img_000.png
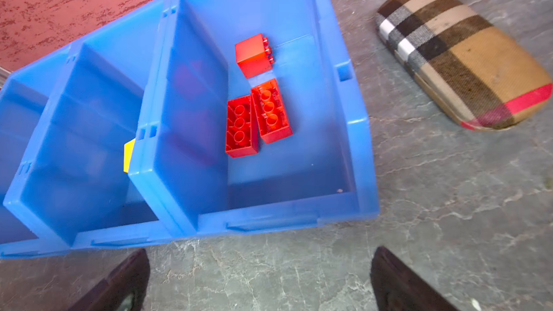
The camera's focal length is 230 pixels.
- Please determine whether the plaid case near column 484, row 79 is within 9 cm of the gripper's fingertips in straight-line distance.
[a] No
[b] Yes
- [a] No
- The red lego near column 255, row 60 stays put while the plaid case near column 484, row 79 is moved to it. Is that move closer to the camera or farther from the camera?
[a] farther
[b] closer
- [a] farther
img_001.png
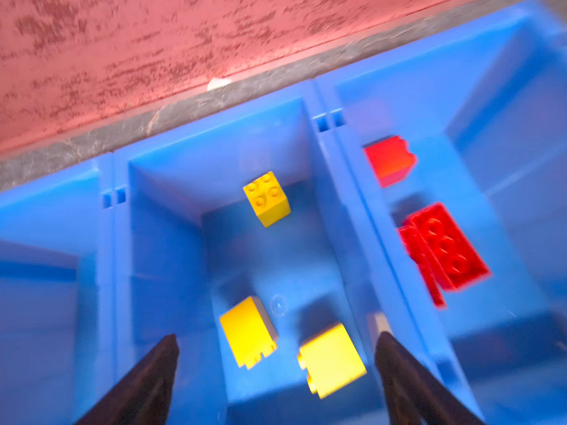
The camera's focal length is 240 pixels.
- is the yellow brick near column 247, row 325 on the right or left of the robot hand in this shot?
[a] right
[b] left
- [b] left
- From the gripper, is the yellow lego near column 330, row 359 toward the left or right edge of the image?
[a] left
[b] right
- [b] right
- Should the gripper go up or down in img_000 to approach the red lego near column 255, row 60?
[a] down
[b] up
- [b] up
